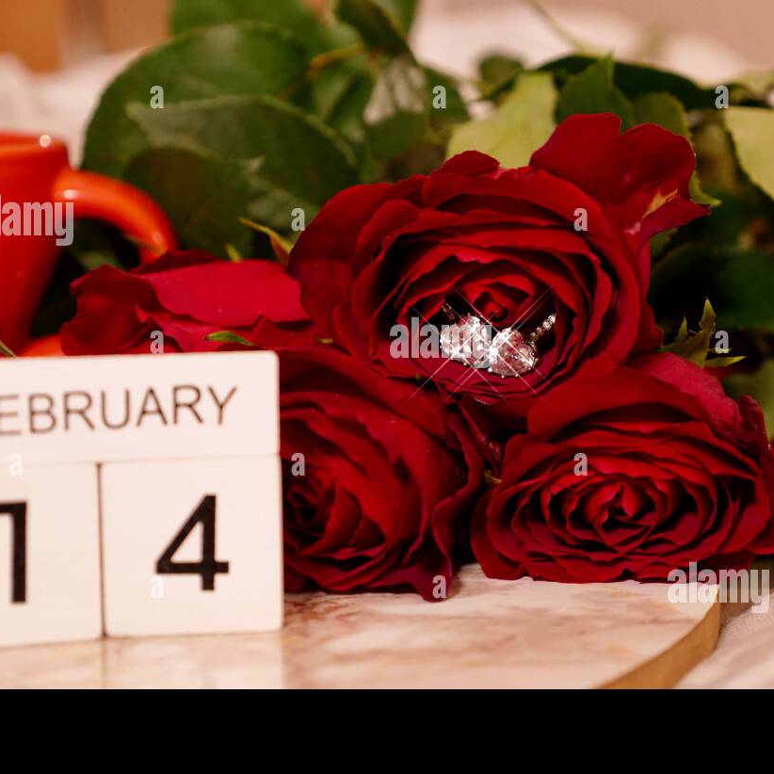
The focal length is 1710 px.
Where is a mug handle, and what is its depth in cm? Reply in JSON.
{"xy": [110, 211], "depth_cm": 44.4}
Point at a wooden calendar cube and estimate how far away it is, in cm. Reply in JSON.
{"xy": [3, 551], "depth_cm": 34.3}
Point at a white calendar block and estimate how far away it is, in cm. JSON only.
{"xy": [97, 408], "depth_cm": 34.3}
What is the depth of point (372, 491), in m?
0.357
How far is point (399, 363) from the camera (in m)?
0.361
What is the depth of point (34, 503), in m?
0.343
